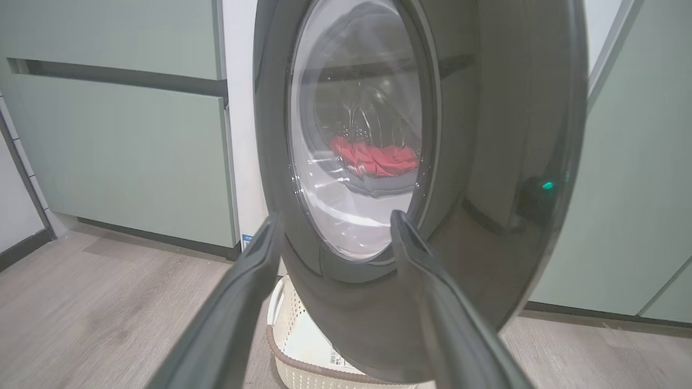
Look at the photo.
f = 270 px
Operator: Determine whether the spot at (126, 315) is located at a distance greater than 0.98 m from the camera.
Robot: nope
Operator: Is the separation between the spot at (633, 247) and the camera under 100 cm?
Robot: yep
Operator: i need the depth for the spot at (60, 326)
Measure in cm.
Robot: 56.9 cm
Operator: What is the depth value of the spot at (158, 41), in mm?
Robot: 484 mm
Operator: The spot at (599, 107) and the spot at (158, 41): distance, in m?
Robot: 0.808 m
